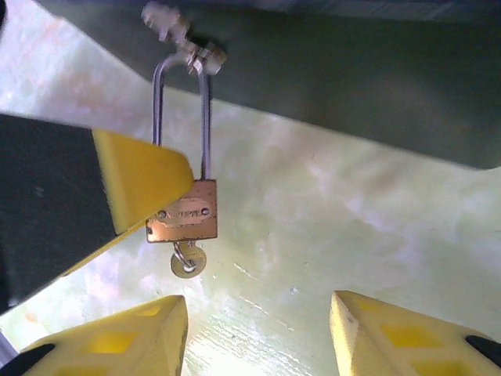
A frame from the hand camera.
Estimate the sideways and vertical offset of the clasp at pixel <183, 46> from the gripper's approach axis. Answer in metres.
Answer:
It's 0.031 m left and 0.073 m up in the gripper's frame.
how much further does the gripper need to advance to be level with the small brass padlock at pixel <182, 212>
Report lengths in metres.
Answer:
0.041 m forward.
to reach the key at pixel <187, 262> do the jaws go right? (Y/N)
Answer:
N.
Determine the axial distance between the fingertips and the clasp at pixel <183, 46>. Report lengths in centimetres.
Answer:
The clasp at pixel <183, 46> is 7.0 cm ahead.
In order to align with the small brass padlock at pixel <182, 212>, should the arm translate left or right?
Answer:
I'd say left.
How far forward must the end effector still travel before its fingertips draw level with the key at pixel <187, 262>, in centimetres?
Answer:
Estimated 3.8 cm.
